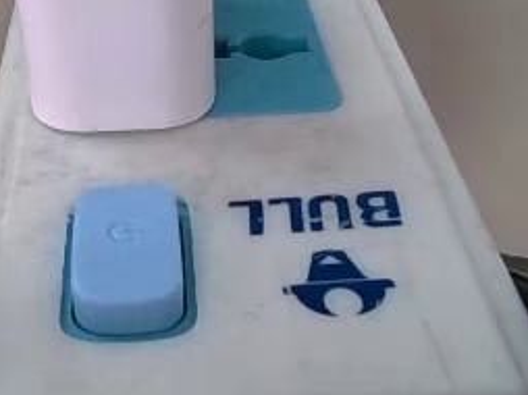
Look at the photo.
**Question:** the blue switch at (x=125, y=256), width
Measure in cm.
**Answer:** Around 1.0cm.

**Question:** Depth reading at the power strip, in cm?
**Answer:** Around 7.0cm.

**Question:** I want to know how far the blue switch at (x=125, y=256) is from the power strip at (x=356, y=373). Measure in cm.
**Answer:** Around 2.3cm.

